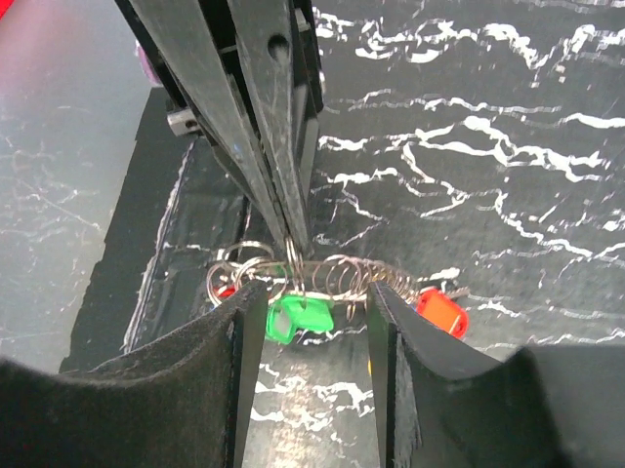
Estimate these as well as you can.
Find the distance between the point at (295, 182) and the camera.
16.5 cm
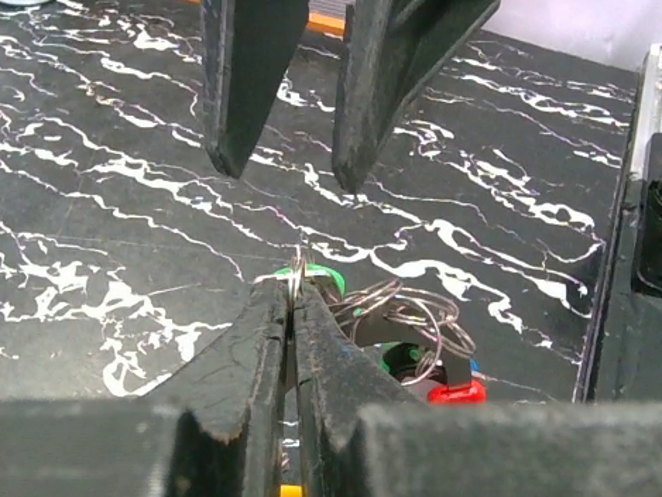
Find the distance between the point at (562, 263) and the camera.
40.0 cm
